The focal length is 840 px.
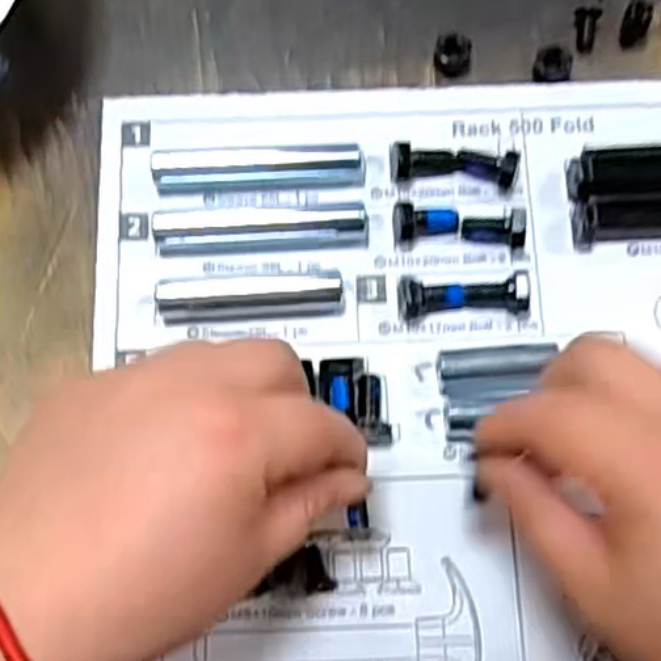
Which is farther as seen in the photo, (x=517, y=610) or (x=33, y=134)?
(x=33, y=134)

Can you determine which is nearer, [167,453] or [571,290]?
[167,453]

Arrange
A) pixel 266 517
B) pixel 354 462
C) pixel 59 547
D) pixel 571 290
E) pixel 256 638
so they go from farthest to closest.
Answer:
1. pixel 571 290
2. pixel 256 638
3. pixel 354 462
4. pixel 266 517
5. pixel 59 547

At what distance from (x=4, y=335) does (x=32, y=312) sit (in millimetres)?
15

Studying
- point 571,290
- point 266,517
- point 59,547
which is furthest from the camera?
point 571,290

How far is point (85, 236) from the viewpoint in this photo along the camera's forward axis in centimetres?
36.0

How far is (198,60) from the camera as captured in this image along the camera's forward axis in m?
0.38

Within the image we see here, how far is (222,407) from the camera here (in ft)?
0.76

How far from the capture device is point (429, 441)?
1.101ft

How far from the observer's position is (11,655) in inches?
8.12

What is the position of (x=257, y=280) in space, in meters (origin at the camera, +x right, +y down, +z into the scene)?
(-0.031, -0.021, 0.352)

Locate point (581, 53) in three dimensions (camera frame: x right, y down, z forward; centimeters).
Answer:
(11.4, -12.6, 38.1)

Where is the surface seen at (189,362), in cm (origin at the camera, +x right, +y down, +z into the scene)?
(-4.2, 0.9, 24.8)

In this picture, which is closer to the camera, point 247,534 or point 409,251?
point 247,534

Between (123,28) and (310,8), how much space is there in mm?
87

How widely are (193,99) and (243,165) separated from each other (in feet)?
0.13

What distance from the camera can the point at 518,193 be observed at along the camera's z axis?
36.2 centimetres

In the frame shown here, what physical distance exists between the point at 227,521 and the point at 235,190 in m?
0.18

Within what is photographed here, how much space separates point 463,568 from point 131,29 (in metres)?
0.28

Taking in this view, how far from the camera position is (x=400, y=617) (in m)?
0.32

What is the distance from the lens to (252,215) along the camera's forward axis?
0.36 meters

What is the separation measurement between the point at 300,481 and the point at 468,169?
0.554 feet

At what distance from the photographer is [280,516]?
253 millimetres
